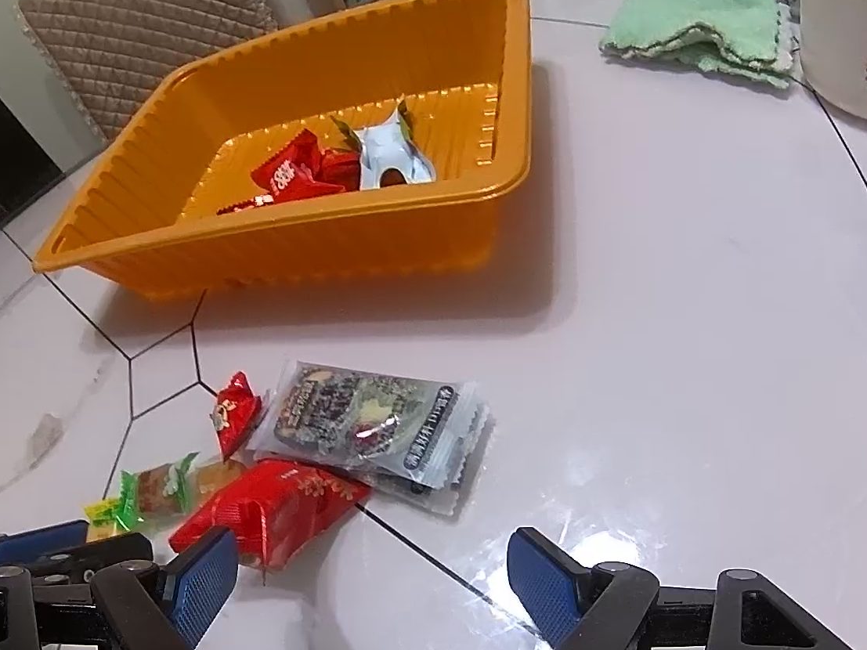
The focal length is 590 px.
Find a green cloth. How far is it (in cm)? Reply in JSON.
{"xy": [699, 32], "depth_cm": 25.8}
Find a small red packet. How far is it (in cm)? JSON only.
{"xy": [236, 412], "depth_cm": 23.5}
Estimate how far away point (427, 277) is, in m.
0.269
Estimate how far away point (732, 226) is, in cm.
22.2
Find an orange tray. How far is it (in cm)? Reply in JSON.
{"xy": [287, 255], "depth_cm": 27.0}
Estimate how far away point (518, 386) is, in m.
0.224
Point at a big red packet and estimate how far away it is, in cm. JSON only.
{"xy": [272, 510], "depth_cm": 18.2}
